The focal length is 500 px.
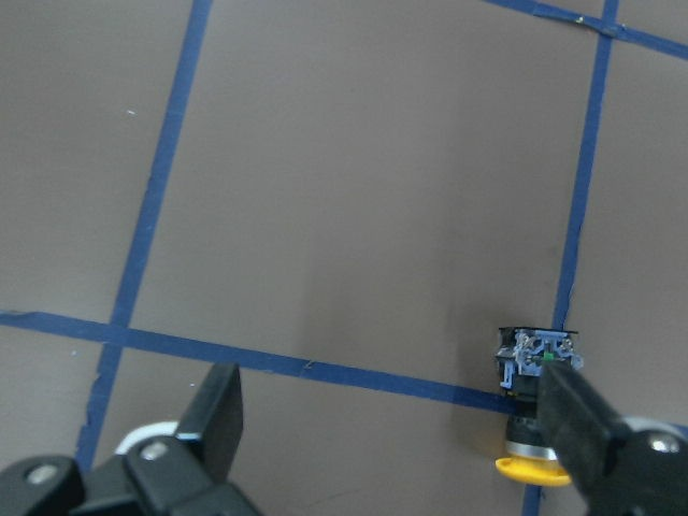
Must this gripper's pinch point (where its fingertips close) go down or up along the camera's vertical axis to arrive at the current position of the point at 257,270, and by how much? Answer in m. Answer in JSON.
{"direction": "up", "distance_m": 0.031}

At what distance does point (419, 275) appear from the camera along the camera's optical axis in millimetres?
286

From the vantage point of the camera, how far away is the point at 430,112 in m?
0.296

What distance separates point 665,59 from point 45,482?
38.7cm

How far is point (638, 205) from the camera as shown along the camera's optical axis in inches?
12.24

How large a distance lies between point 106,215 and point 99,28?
0.103m

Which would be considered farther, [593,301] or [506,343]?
[593,301]

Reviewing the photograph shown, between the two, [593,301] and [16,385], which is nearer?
[16,385]

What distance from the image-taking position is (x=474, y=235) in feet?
0.962

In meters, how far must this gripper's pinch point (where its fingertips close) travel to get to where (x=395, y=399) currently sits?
0.126

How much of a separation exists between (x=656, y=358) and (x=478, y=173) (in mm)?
156

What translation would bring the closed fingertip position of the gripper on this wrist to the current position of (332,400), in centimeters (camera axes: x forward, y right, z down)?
(11.3, -2.2, 4.0)

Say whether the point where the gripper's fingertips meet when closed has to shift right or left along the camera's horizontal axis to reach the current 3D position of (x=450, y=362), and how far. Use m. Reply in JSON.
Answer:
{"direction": "right", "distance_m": 0.044}

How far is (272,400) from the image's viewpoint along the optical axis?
26.8 cm

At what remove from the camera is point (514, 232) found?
297 millimetres

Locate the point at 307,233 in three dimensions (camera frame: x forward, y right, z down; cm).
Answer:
(27.9, -2.5, -1.2)

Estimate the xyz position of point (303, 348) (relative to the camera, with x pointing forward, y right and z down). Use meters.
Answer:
(0.273, -0.027, 0.050)

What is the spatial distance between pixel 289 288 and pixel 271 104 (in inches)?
4.08

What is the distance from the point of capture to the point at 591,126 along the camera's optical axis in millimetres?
311

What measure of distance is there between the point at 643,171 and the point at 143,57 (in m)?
0.304

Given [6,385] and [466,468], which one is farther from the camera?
[466,468]

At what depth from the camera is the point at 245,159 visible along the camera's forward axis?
0.910 ft

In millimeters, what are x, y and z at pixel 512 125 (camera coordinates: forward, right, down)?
(303, 96, -79)

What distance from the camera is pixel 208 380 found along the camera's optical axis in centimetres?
13.0

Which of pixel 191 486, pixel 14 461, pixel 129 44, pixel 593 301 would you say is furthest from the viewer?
pixel 593 301

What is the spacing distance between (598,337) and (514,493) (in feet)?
0.339

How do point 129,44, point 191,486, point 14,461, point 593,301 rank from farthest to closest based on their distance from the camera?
1. point 593,301
2. point 129,44
3. point 14,461
4. point 191,486
